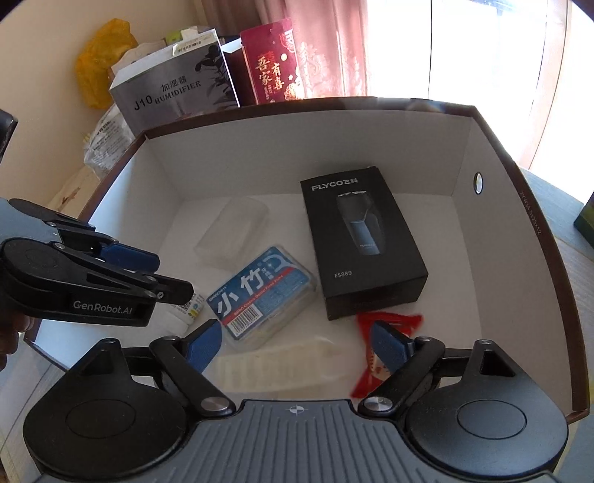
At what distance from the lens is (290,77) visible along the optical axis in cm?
38.5

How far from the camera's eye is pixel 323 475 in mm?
37

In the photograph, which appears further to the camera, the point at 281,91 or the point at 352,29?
the point at 352,29

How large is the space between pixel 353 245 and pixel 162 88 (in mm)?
260

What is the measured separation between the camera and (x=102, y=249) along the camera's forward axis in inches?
6.44

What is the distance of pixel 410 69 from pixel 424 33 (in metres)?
0.222

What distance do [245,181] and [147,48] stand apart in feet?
4.234

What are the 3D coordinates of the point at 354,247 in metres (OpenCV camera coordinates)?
(0.044, -0.007, 0.208)

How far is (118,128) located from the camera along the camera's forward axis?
2.640ft

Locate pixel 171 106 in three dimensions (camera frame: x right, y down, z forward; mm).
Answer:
(-142, -170, 257)

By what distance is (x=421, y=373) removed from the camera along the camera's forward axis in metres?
0.070

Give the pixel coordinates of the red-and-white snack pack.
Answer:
(375, 366)

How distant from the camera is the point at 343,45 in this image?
0.986m

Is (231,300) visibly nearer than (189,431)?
No

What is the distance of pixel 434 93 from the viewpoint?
3.628 ft

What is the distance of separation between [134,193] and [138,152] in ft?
0.147

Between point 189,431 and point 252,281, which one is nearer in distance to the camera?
point 189,431

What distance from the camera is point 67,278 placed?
9.0cm
